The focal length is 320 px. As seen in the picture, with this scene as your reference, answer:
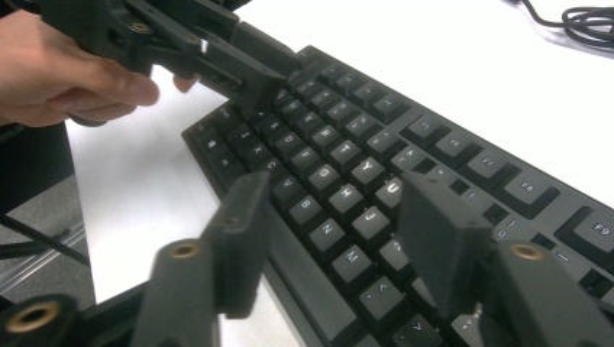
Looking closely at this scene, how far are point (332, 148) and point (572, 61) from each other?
166 millimetres

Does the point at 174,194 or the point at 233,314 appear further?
the point at 174,194

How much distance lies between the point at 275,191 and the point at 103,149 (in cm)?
20.0

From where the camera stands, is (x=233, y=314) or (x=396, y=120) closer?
(x=233, y=314)

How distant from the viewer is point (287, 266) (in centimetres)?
14.9

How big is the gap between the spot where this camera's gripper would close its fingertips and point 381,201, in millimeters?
49

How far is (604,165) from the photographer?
0.506 ft

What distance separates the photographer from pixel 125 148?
10.82 inches

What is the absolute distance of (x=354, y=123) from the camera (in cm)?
18.7

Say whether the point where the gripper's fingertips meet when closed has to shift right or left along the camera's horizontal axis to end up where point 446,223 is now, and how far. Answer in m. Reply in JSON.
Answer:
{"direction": "right", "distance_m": 0.024}

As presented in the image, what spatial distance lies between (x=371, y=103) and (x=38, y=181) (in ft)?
4.62

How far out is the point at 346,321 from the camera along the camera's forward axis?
4.93 inches

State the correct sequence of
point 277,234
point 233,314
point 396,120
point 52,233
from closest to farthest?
1. point 233,314
2. point 277,234
3. point 396,120
4. point 52,233

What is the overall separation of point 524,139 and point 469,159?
4.9 centimetres

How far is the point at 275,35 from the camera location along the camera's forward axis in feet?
1.07

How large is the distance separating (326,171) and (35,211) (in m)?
1.58

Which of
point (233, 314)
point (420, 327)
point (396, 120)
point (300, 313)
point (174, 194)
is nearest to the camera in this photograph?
point (233, 314)

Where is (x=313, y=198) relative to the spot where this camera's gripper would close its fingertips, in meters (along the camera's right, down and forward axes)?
(-0.005, 0.007, 0.052)

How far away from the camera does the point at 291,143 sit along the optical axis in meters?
0.19

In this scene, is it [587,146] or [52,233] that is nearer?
[587,146]

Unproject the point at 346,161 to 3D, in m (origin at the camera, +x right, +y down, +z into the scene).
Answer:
(0.022, -0.007, 0.172)

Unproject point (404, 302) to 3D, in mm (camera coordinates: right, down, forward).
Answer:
(39, 51, 123)

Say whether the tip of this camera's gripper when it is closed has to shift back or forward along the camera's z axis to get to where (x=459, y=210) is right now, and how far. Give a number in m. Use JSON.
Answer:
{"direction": "back", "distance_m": 0.037}

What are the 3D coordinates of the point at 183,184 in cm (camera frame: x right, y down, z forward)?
(-8.9, 0.8, 22.8)

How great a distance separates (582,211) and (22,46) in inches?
10.68

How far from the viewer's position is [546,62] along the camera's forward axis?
205 millimetres

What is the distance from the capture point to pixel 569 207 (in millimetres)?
128
